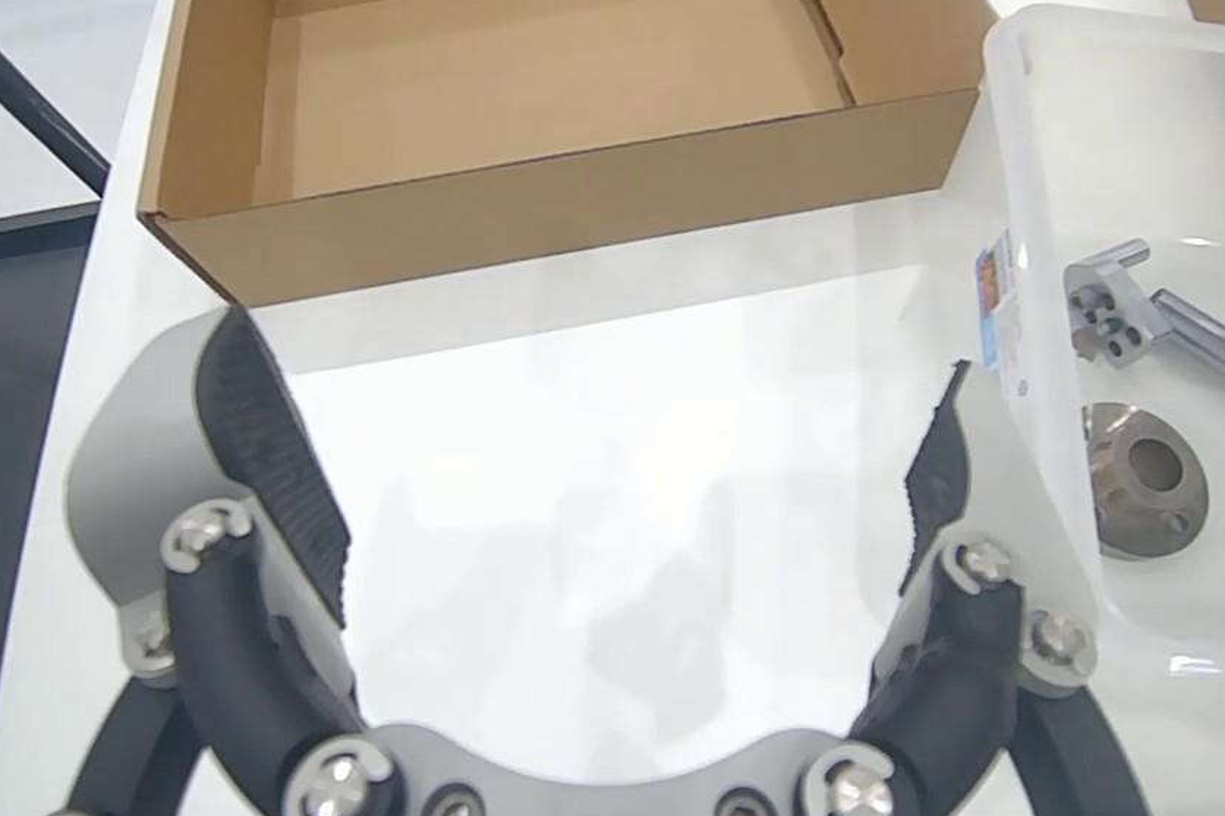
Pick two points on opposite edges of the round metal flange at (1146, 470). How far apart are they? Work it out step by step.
Actual size ≈ 5.1 cm
Edges: (1139, 410), (1158, 556)
Size in pixels = sqrt((1158 - 1139)^2 + (556 - 410)^2) = 147 px
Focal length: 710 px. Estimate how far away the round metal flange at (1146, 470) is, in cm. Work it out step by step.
Depth = focal length * actual size / size in pixels = 710 * 5.1 / 147 = 24.6 cm
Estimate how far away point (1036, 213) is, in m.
0.194
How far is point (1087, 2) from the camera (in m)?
0.348
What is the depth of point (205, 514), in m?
0.084
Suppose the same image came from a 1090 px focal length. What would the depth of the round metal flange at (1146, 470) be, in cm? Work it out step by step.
Depth = focal length * actual size / size in pixels = 1090 * 5.1 / 147 = 37.8 cm
